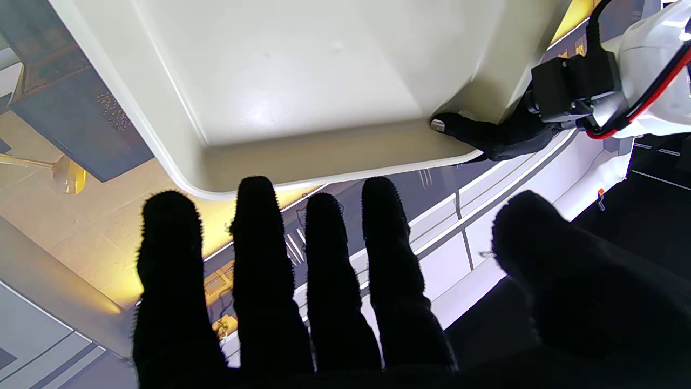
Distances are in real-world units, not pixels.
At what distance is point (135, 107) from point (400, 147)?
0.243m

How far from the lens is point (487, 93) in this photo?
0.995 ft

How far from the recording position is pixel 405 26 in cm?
26.1

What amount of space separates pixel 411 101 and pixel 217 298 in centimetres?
53.6

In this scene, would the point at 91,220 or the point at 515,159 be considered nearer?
the point at 91,220

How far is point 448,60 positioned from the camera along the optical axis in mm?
295

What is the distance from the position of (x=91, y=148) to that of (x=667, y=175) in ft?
13.698

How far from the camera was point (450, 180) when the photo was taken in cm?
74.4

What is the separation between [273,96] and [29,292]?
51.5 cm

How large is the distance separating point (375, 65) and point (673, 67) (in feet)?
0.688

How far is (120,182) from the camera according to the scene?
0.452 m

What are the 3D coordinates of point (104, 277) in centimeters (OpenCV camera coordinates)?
(-39.5, 14.0, 48.8)

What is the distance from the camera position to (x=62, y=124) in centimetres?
40.1

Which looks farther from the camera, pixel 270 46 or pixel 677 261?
pixel 677 261

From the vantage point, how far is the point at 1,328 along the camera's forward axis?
44.8 cm

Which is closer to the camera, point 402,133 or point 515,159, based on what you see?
point 402,133

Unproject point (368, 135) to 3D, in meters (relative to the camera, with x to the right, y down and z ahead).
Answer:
(0.031, -0.065, 0.328)

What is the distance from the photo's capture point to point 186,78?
250mm

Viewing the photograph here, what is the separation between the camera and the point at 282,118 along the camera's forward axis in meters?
0.298

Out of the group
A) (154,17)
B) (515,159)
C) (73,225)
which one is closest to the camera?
(154,17)

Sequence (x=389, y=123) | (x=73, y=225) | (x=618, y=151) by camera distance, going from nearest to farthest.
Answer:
(x=389, y=123)
(x=73, y=225)
(x=618, y=151)

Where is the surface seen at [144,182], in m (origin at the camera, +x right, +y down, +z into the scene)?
(-0.311, -0.018, 0.466)

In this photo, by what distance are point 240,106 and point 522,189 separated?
87.8 cm
